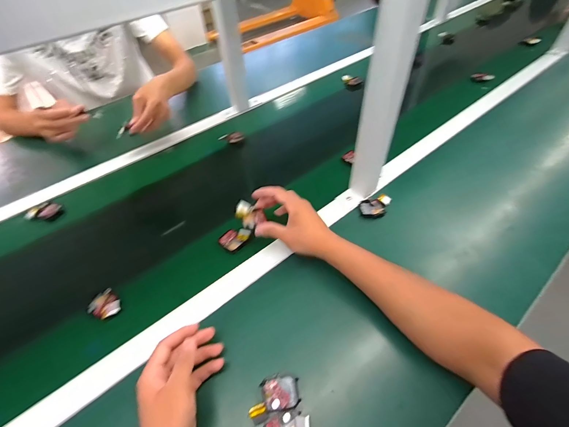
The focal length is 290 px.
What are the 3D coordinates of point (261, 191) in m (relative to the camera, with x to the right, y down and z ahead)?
(-0.037, -0.035, 0.467)

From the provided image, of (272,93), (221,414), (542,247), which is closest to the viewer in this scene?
(221,414)

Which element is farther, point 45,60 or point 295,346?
point 45,60

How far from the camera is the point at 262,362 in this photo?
1.266 feet

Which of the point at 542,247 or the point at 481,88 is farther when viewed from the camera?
the point at 481,88

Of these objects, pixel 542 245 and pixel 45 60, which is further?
pixel 45 60

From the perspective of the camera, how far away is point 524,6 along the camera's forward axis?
1888 millimetres

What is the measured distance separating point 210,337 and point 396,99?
42.2 centimetres

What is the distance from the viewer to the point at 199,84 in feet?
2.999

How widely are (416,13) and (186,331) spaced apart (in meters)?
0.477

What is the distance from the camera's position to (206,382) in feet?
1.216

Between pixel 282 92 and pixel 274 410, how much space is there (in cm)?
72.4

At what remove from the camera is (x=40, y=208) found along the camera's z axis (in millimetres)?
577

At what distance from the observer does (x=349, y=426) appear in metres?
0.347

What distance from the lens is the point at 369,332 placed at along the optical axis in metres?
0.392

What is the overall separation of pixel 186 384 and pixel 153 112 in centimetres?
55.0

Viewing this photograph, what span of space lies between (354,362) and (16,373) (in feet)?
3.147

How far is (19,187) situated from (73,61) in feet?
1.196

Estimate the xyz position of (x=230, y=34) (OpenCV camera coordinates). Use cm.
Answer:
(-11.9, -39.4, 64.3)

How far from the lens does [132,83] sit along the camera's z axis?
0.916m

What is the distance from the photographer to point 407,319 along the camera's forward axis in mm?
373

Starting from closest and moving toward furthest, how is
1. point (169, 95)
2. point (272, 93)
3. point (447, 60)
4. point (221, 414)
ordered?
1. point (221, 414)
2. point (169, 95)
3. point (272, 93)
4. point (447, 60)

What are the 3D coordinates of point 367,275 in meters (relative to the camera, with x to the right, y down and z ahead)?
(0.114, 0.084, 0.401)
